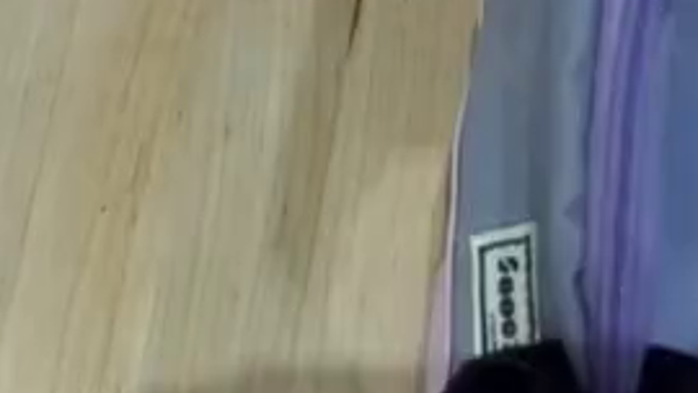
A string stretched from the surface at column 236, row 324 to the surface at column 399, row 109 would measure 8.3cm.
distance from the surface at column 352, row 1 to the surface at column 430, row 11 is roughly 2.5cm
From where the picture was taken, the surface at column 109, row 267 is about 29.1cm away.
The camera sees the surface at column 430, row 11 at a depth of 30.4cm.
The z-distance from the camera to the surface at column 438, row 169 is 28.9cm.
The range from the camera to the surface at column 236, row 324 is 28.2cm.
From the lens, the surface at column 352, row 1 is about 30.8cm away.
